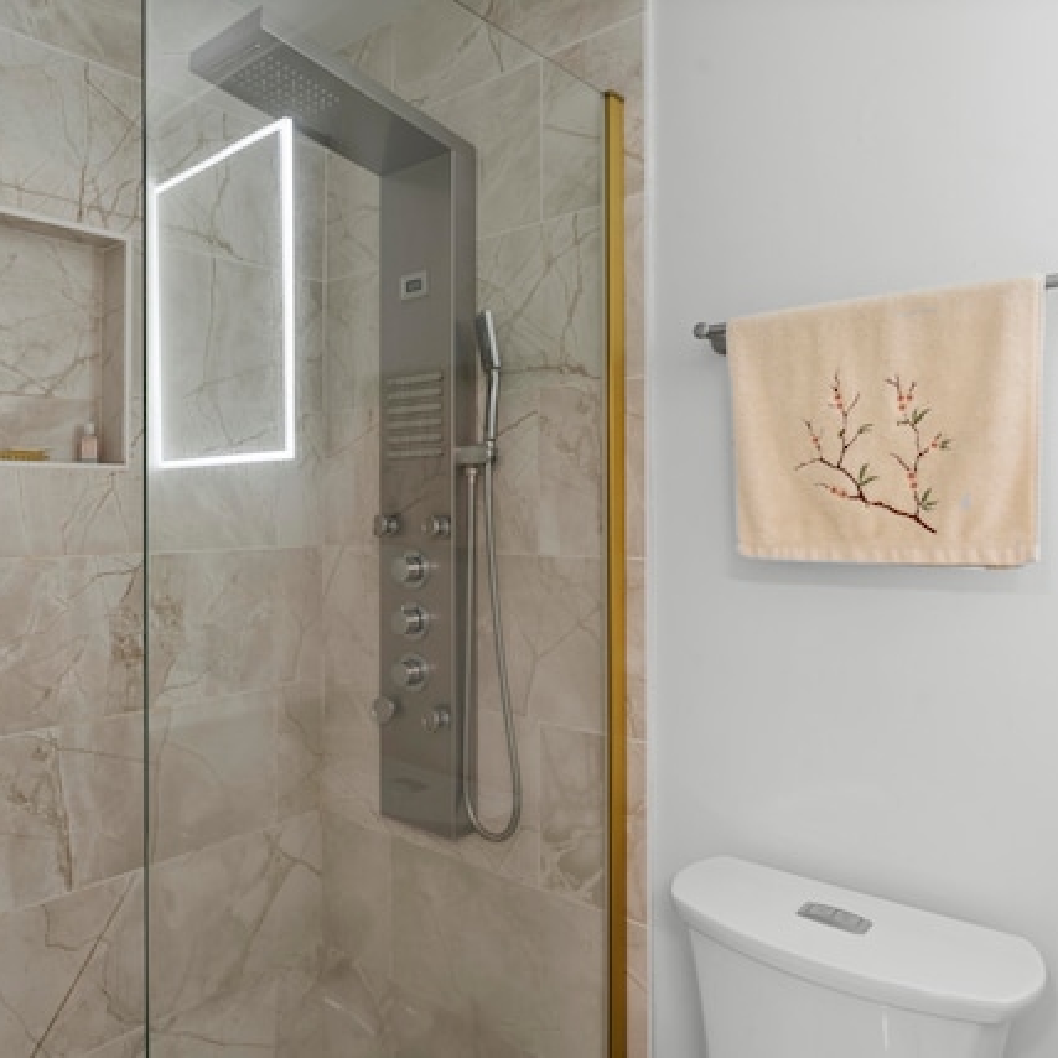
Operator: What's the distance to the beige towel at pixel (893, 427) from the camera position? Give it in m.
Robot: 1.509 m from the camera.
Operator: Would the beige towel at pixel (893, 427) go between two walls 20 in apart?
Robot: yes
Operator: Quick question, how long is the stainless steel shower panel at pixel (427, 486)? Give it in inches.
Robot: About 40.2 in.
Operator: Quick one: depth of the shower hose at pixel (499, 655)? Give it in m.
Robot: I'd estimate 1.699 m.
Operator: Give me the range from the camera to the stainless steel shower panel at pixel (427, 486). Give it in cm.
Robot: Maybe 157.4 cm.
